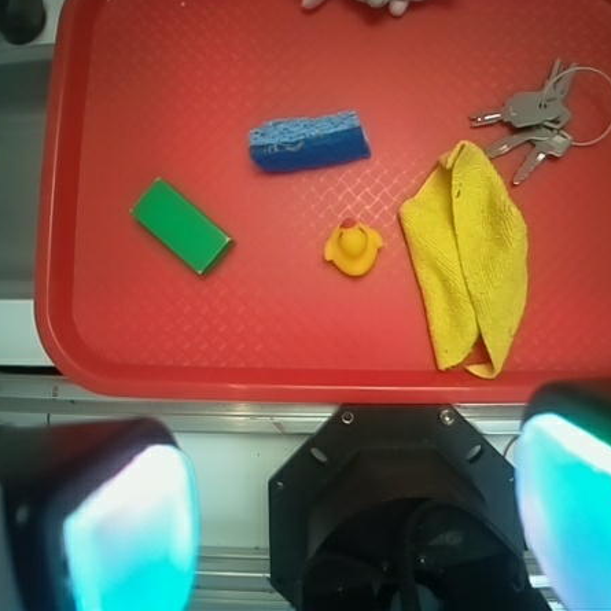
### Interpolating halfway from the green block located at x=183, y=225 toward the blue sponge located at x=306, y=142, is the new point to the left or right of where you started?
right

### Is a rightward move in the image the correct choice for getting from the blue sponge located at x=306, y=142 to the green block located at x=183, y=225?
no

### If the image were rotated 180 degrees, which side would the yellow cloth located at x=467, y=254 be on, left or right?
left

